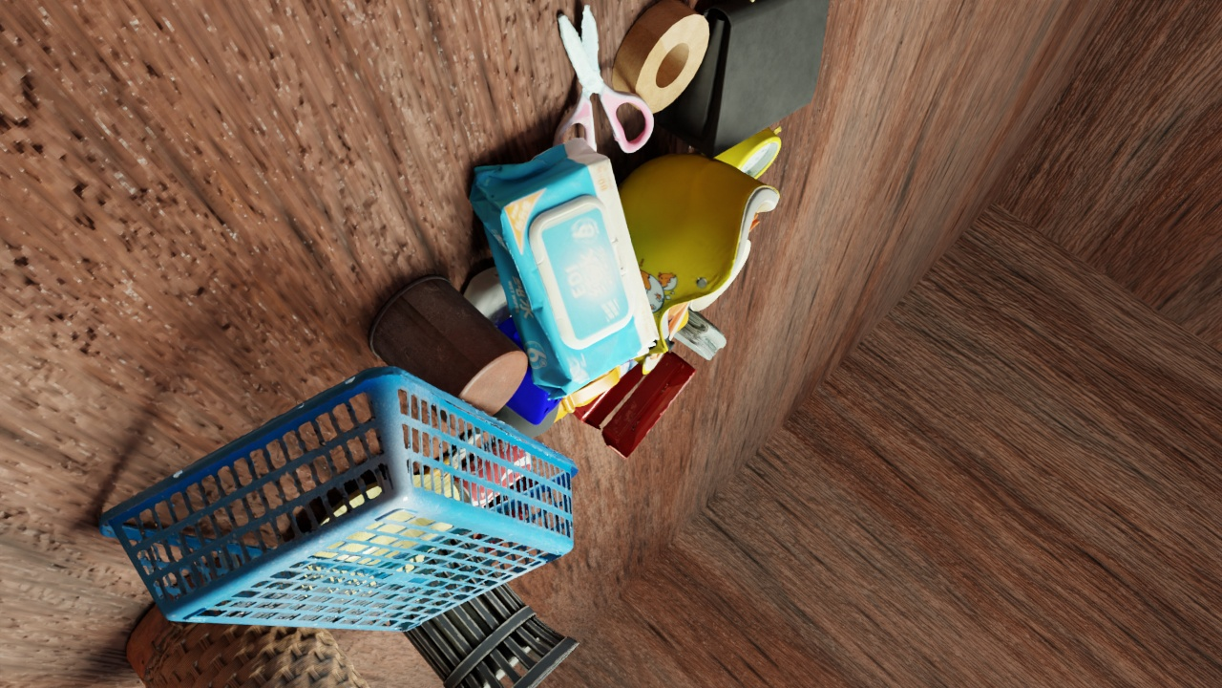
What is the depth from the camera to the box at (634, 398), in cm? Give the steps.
Edge pixels: (682, 358), (604, 441)
Actual span across the view ≈ 15.6 cm
Span in pixels = √((682 − 604)² + (441 − 358)²) = 114 px
Focal length ≈ 880 px
Depth = focal length × actual span ÷ span in pixels = 880 × 15.6 ÷ 114 = 120.4 cm
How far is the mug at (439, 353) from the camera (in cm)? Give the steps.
Edge pixels: (390, 298), (504, 404)
Actual span across the view ≈ 13.4 cm
Span in pixels = √((504 − 390)² + (404 − 298)²) = 156 px
Depth = focal length × actual span ÷ span in pixels = 880 × 13.4 ÷ 156 = 75.6 cm
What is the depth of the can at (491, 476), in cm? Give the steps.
Edge pixels: (467, 497), (524, 449)
Actual span across the view ≈ 9.2 cm
Span in pixels = √((524 − 467)² + (497 − 449)²) = 75 px
Depth = focal length × actual span ÷ span in pixels = 880 × 9.2 ÷ 75 = 107.9 cm
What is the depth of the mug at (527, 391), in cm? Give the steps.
Edge pixels: (499, 328), (553, 423)
Actual span across the view ≈ 11.3 cm
Span in pixels = √((553 − 499)² + (423 − 328)²) = 109 px
Depth = focal length × actual span ÷ span in pixels = 880 × 11.3 ÷ 109 = 91.2 cm
